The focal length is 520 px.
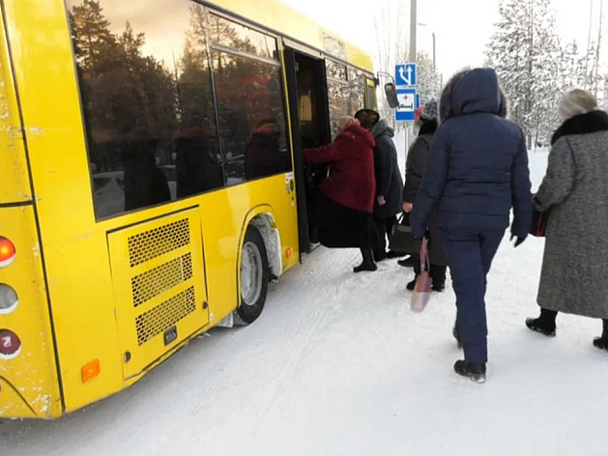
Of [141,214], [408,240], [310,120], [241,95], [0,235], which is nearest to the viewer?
[0,235]

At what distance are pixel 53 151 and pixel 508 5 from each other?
129ft

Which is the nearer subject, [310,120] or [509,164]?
[509,164]

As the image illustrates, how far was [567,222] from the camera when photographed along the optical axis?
3542mm

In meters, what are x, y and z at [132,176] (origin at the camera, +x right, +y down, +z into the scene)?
(-0.98, -0.30, 3.02)

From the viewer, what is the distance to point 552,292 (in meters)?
3.69

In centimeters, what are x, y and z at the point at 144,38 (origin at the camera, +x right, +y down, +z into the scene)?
(-96, -115, 319)

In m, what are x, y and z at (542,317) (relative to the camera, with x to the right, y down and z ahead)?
(1.89, 0.71, 4.02)

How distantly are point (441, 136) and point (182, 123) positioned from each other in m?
1.71

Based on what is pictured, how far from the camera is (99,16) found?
9.39ft

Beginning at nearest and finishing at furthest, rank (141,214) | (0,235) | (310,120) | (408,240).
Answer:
(0,235), (141,214), (408,240), (310,120)

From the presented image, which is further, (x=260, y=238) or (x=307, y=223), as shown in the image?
(x=307, y=223)

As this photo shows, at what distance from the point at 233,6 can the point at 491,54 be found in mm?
37577

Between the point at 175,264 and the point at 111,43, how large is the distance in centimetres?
135

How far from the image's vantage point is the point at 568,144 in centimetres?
343

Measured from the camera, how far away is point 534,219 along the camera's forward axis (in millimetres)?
3782

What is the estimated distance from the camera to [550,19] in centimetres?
3455

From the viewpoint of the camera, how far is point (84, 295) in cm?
269

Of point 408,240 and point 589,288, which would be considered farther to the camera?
point 408,240

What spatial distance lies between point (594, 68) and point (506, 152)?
45.7 metres

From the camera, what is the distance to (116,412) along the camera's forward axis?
11.2 feet

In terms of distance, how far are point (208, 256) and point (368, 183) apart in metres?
2.54

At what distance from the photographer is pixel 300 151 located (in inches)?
219
